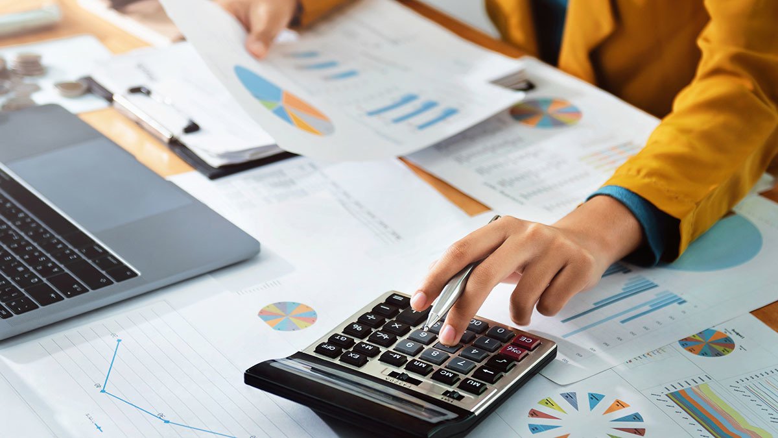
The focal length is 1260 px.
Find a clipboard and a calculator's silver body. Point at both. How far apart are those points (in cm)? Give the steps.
Clipboard: pixel (174, 139), depth ~ 113.2 cm
Calculator's silver body: pixel (438, 387), depth ~ 80.1 cm
Gap across the image ~ 28.6 cm
Depth gap = 113.2 - 80.1 = 33.1 cm
Distance = sqrt(gap across the image**2 + depth gap**2) = sqrt(28.6**2 + 33.1**2) = 43.7 cm
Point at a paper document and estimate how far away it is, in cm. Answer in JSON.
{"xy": [541, 148], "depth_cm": 117.3}
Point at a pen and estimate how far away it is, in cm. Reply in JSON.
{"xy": [450, 292], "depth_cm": 84.7}
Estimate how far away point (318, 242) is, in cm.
99.6
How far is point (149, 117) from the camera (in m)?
1.16
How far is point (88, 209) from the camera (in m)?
0.99
